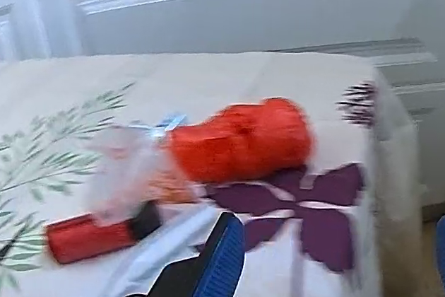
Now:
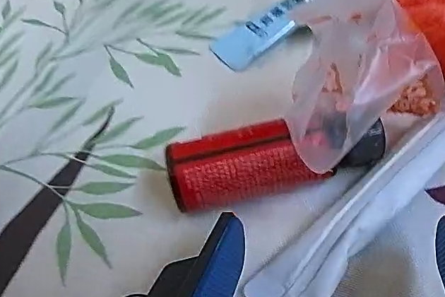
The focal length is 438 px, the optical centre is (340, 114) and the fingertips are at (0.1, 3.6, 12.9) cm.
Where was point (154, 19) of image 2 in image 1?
[61, 164]
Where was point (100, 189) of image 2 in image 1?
[21, 257]
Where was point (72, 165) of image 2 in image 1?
[6, 246]
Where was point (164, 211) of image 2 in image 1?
[53, 264]
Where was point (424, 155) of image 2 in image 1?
[179, 227]
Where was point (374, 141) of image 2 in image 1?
[146, 221]
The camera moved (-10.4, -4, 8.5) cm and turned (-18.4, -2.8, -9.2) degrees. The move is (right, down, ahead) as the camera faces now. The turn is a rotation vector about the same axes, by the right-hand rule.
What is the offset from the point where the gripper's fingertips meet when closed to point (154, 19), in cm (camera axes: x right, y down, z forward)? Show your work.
Same point in image 1: (61, 164)
Lens distortion: too large to triangulate
Depth ~ 20.6 cm
Right of the camera ~ -9.6 cm
Down from the camera ~ -4.9 cm
Offset = (right, down, depth) - fingertips = (-9.6, -4.9, 20.6) - (0.1, 3.6, 12.9) = (-9.7, -8.5, 7.7) cm
Would closing now pinch that exact spot? no
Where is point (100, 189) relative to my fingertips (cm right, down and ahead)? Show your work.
Same point in image 1: (21, 257)
Lens distortion: too large to triangulate
Depth ~ 13.9 cm
Right of the camera ~ -8.7 cm
Down from the camera ~ 2.7 cm
Offset = (right, down, depth) - fingertips = (-8.7, 2.7, 13.9) - (0.1, 3.6, 12.9) = (-8.8, -0.9, 1.0) cm
Would closing now pinch that exact spot? no
